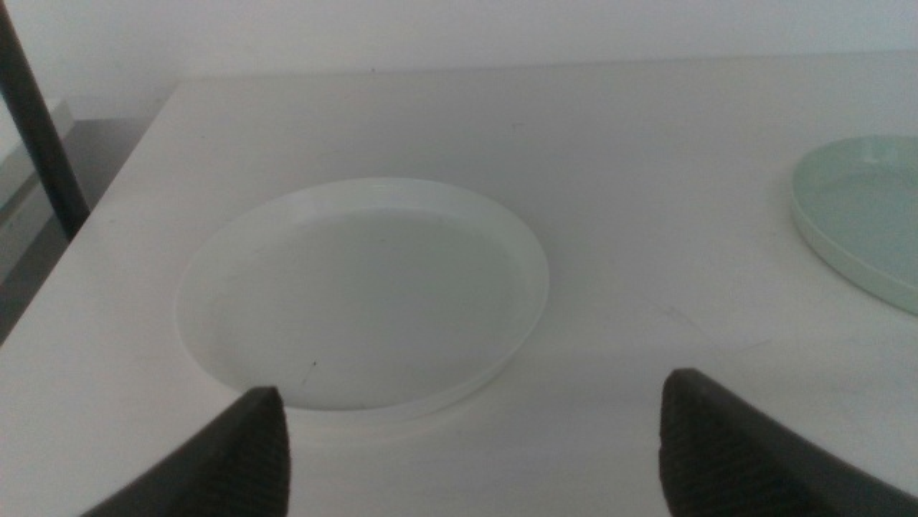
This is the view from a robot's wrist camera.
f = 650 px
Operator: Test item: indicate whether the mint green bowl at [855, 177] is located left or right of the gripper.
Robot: right
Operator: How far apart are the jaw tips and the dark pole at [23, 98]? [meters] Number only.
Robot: 0.366
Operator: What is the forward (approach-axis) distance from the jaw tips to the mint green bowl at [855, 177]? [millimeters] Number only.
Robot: 327
